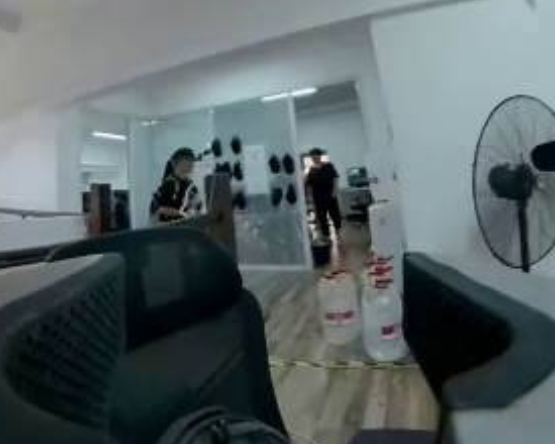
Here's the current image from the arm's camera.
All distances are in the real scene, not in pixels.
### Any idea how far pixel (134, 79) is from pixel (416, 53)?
about 2.28 meters

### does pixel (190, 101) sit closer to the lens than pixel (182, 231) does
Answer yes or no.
no

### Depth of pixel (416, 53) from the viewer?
about 1.53 meters

